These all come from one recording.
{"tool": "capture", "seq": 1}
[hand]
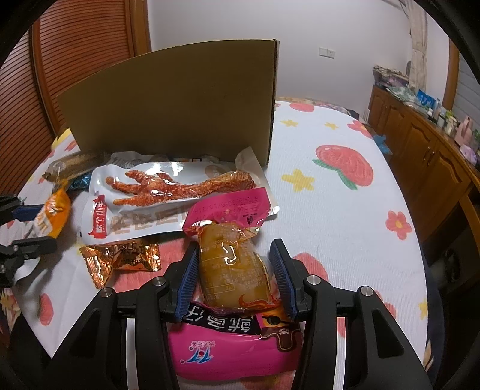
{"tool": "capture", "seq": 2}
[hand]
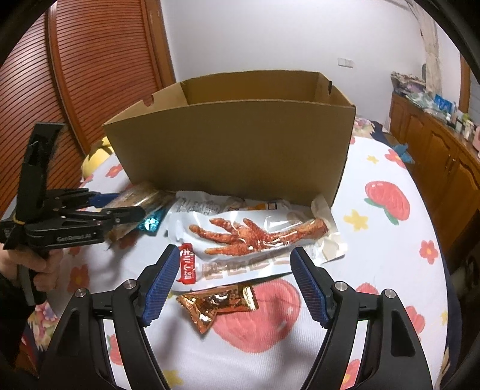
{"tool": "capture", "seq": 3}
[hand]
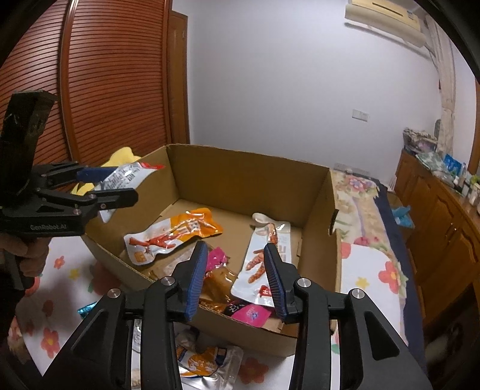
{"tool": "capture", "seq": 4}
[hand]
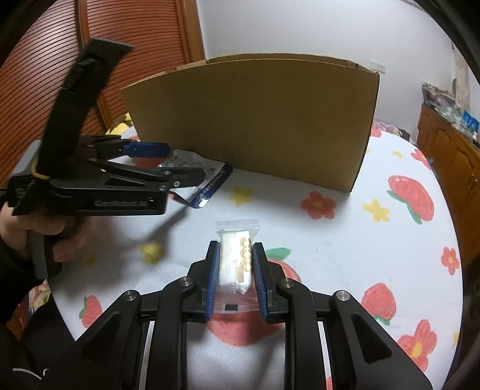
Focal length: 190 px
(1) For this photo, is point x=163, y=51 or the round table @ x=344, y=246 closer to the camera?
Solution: round table @ x=344, y=246
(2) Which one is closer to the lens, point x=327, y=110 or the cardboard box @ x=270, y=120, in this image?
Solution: point x=327, y=110
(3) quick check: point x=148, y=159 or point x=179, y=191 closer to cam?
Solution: point x=179, y=191
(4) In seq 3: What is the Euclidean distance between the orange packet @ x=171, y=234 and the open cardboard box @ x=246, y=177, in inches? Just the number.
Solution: 6.0
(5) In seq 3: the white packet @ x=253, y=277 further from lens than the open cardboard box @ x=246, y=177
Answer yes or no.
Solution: no
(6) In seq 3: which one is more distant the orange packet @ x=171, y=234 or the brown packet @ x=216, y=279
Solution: orange packet
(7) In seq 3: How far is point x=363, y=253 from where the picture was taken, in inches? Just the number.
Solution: 9.9
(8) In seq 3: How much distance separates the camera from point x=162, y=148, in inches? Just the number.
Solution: 12.6
